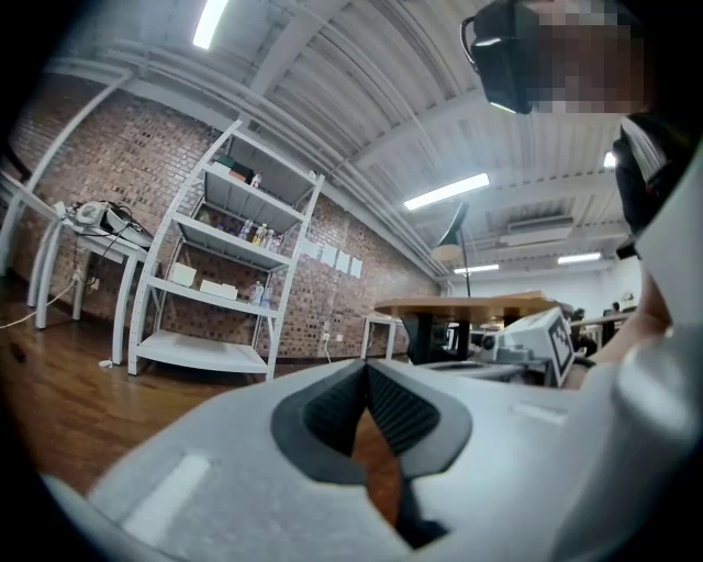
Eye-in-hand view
Operator: Please tell me the depth of the wooden table near column 462, row 306 as seen from the camera. Give it in m. Reply in plain English.
Robot: Maybe 0.41 m.
Operator: 2 m — is the point at column 267, row 366 closer than that to the camera? Write 1 for yes and 0 for no.
Robot: 1
Operator: What's the spatial distance between the wooden table near column 462, row 306 and the point at column 204, row 274, in m? Reply in plain English.
Robot: Roughly 1.82 m.
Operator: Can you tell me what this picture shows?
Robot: It is a wide-angle view past a gripper into a workshop-like room with a brick wall, a tall shelving unit, tables and a person wearing a headset at the upper right.
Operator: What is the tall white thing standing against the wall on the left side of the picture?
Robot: A shelving unit
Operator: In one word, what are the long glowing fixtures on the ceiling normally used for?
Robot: Lighting
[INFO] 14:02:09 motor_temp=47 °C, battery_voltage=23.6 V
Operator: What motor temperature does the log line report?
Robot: The log line reports a motor temperature of 47 °C.
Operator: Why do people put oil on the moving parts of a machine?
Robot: Oil reduces friction, so the parts move smoothly and wear out more slowly.
